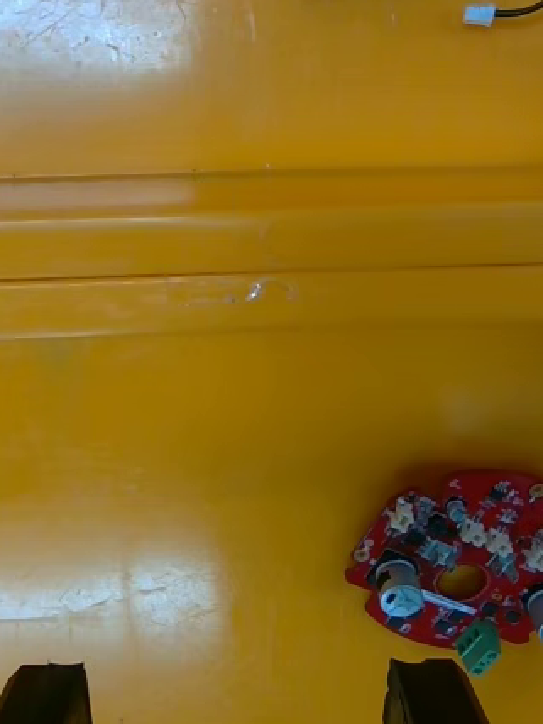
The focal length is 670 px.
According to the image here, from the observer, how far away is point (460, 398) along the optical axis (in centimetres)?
24.4

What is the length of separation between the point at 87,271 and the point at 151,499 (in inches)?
4.63

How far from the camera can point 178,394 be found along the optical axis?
0.24m

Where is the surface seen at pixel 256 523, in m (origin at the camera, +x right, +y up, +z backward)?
(-0.006, -0.062, -0.256)

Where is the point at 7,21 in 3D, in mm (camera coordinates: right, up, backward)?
(-79, 102, -196)

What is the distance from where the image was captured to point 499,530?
0.25m

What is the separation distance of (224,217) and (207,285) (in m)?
0.02

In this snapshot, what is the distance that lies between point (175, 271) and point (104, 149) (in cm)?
7.3

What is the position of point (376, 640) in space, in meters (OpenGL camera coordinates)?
(0.044, -0.117, -0.278)

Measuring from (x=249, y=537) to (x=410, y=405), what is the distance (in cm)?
8.0

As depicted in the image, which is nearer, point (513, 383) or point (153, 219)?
point (153, 219)

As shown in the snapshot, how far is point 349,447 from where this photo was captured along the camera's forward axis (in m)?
0.25

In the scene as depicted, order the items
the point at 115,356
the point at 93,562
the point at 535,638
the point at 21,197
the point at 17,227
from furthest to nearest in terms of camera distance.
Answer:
1. the point at 535,638
2. the point at 93,562
3. the point at 115,356
4. the point at 21,197
5. the point at 17,227

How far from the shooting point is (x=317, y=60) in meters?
0.20

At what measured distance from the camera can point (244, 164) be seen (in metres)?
0.21

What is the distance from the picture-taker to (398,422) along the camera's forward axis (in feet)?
0.81

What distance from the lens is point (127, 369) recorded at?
0.23 meters

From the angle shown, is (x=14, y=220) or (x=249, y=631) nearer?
(x=14, y=220)

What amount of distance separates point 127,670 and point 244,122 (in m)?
0.22

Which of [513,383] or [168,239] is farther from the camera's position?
[513,383]

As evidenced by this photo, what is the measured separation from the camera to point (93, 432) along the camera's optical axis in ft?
0.79

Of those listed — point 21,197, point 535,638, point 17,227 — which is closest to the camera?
point 17,227

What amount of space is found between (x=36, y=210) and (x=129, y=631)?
183 mm
